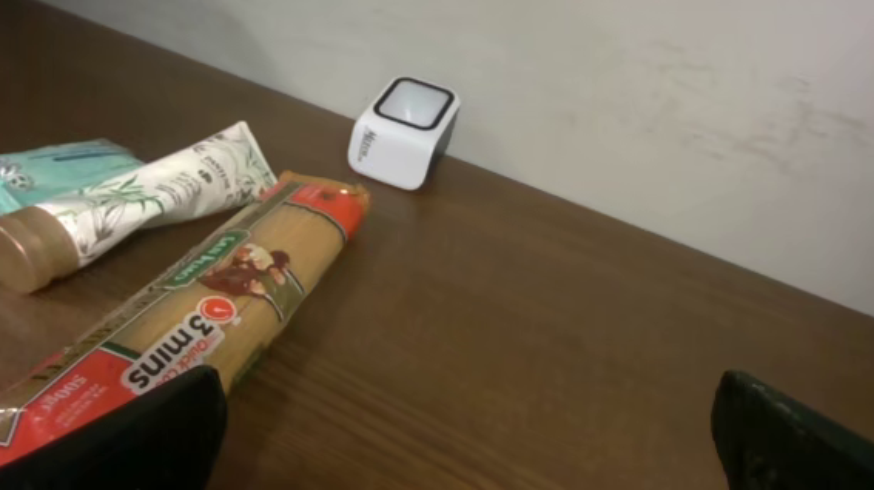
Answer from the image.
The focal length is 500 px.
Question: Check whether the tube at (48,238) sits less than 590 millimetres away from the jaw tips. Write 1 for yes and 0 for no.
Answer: 1

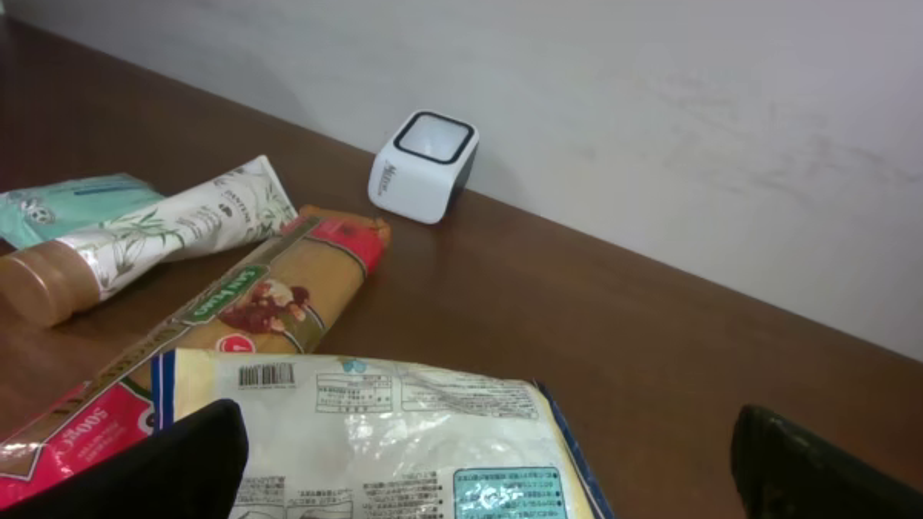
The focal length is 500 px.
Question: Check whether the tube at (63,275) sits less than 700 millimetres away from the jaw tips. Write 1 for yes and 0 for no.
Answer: 1

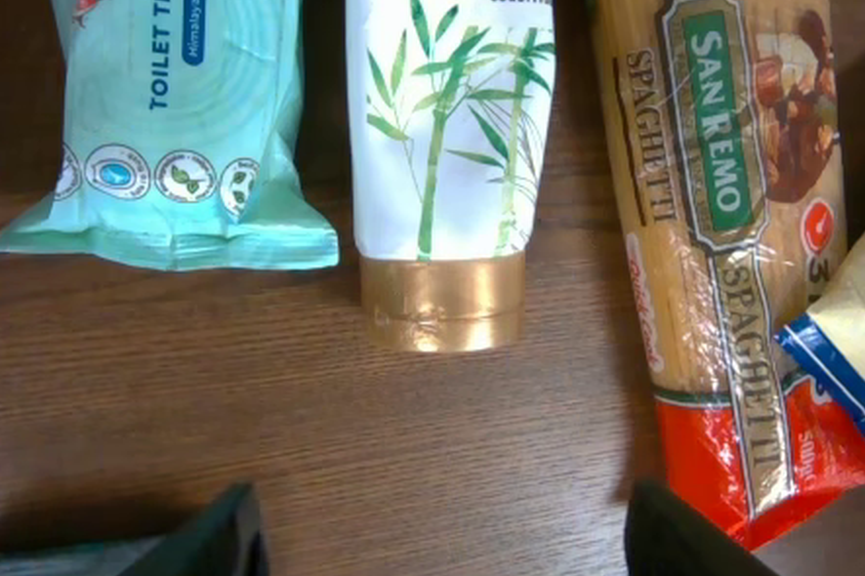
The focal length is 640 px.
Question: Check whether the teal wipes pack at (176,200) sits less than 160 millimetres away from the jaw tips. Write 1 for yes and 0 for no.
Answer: 1

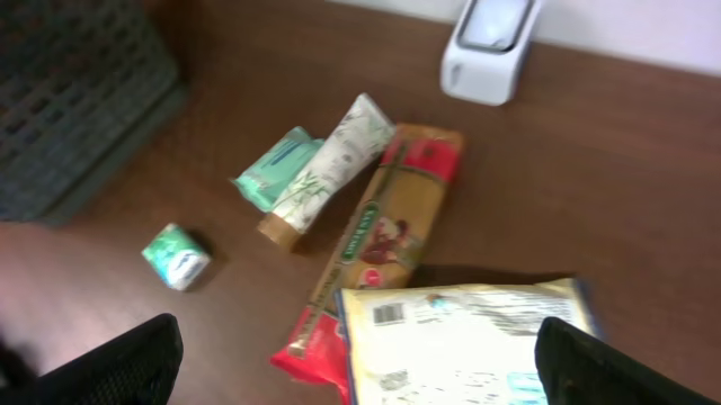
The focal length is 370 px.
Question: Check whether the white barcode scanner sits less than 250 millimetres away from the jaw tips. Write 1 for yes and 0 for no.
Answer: 0

